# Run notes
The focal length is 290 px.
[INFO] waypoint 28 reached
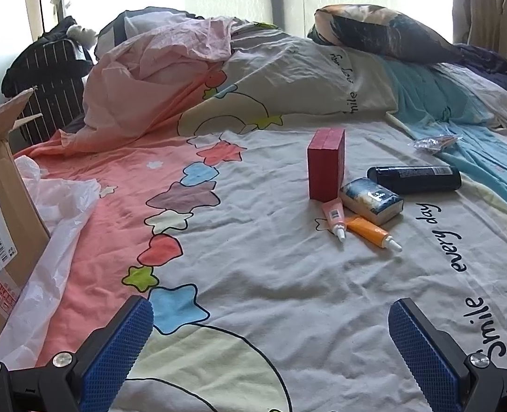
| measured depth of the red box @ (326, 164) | 30.5 cm |
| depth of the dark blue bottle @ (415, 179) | 31.5 cm |
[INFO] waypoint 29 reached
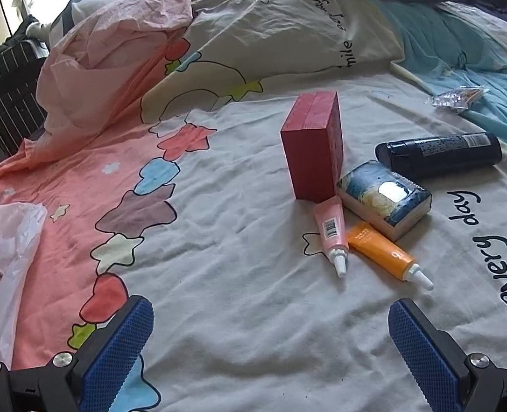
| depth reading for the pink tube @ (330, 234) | 18.8 cm |
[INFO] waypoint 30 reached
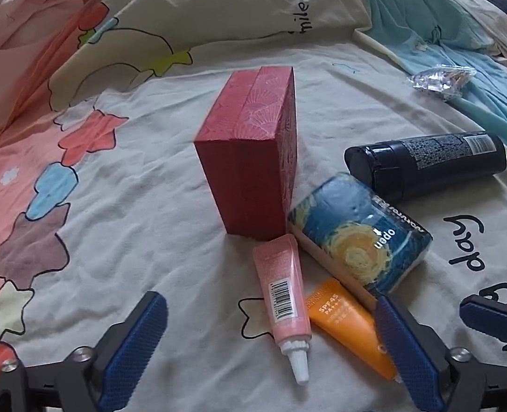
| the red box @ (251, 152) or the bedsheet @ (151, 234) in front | the red box |
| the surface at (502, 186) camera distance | 16.1 cm |
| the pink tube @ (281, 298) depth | 12.3 cm |
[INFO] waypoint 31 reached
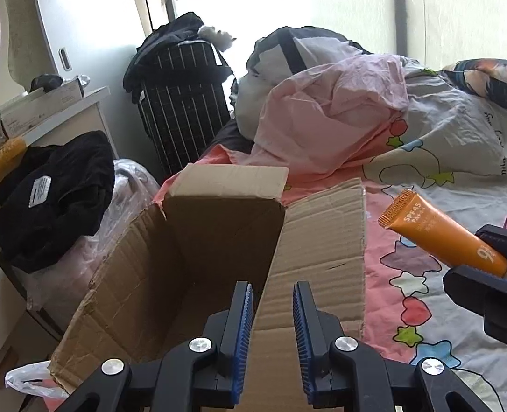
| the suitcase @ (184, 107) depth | 90.9 cm |
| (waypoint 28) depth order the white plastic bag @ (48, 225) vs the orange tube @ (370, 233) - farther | the white plastic bag |
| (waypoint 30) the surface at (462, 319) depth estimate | 10.1 cm |
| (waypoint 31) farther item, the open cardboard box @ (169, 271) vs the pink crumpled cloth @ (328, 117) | the pink crumpled cloth |
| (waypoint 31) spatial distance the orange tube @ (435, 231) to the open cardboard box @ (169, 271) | 33.9 cm |
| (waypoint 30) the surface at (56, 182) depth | 20.4 cm |
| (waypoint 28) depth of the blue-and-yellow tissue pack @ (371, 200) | 28.4 cm |
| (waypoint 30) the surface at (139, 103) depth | 26.1 cm |
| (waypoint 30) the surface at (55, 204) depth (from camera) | 18.8 cm |
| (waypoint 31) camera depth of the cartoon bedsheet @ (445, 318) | 29.6 cm |
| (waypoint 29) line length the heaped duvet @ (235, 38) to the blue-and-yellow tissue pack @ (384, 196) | 35.3 cm |
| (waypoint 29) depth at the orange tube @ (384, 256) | 16.7 cm |
